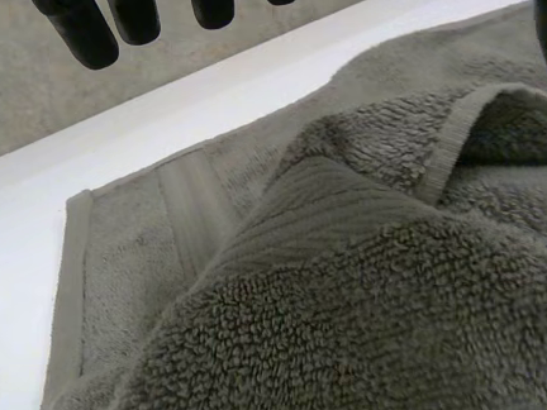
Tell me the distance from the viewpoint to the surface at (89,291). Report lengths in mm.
252 mm

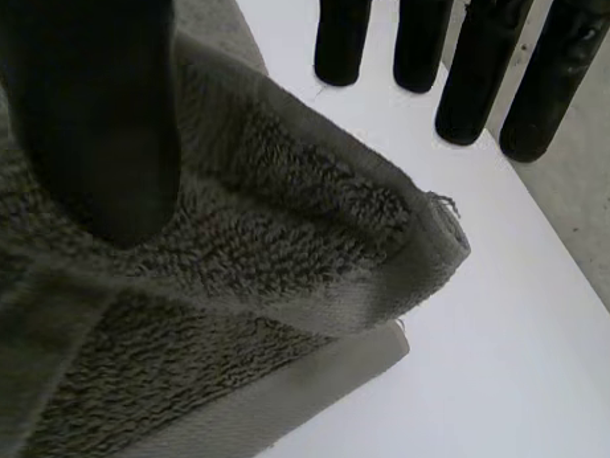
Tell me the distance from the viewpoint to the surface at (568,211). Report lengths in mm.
521 mm

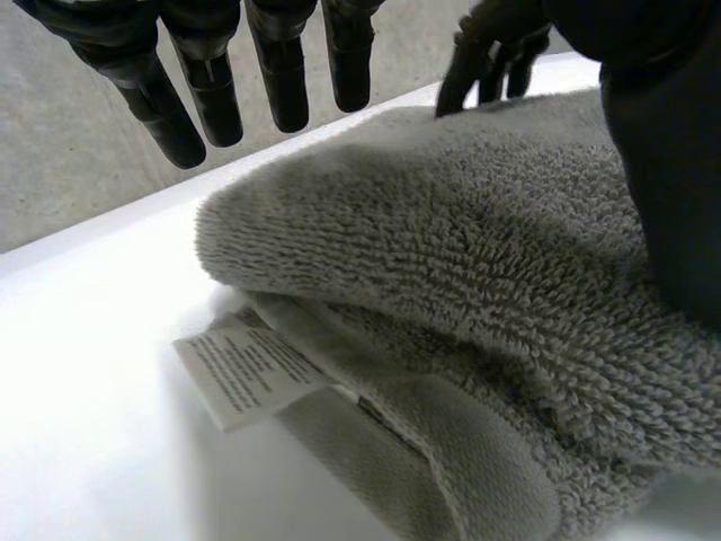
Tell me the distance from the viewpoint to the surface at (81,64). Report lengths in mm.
539 mm

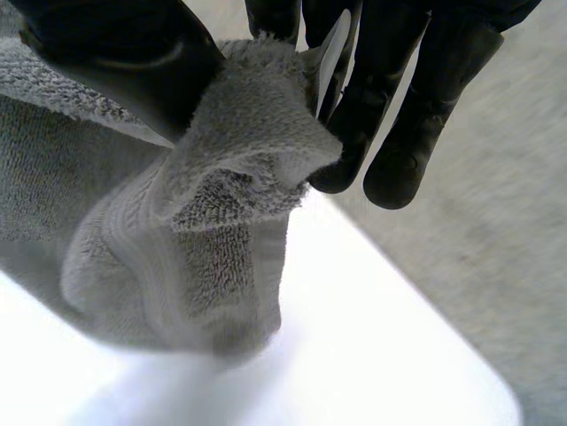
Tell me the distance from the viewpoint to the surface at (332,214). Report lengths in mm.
694 mm

